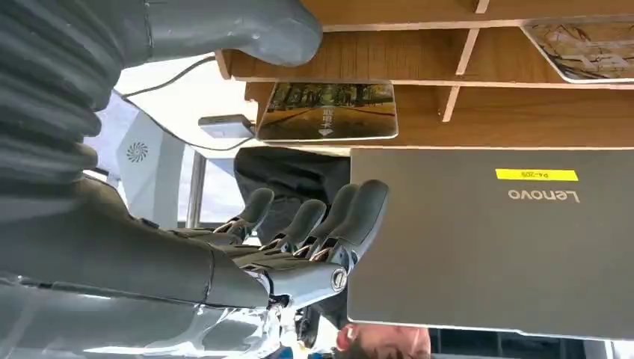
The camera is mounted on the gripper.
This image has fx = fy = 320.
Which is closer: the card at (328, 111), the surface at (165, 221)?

The card at (328, 111)

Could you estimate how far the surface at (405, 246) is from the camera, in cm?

28.7 cm

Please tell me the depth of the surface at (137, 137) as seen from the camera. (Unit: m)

1.374 m

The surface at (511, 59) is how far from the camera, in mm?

145 mm

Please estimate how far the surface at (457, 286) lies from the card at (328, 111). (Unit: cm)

20.4 cm

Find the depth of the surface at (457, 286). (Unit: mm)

264 mm

